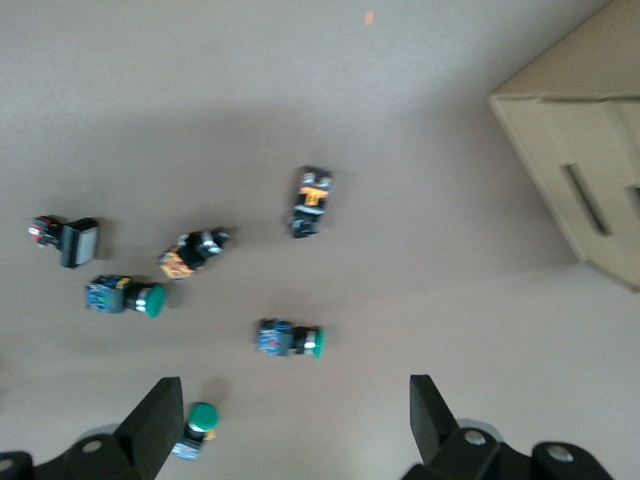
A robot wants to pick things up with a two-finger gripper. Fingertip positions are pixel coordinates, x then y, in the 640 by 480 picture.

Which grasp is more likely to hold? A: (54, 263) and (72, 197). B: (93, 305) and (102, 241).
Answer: A

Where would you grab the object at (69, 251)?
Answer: [[66, 269], [74, 200]]

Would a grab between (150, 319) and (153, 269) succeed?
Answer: Yes

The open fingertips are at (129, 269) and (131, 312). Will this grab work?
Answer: Yes

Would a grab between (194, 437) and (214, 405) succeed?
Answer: No

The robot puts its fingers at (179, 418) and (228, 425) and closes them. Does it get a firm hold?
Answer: Yes

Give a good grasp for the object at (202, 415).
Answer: [[178, 444], [221, 411]]

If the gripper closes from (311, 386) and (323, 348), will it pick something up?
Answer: No

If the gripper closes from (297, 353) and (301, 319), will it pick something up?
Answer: Yes

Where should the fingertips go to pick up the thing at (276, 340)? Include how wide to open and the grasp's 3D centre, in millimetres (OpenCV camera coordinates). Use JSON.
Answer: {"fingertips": [[297, 357], [304, 316]], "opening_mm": 61, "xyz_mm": [-27, 120, 484]}

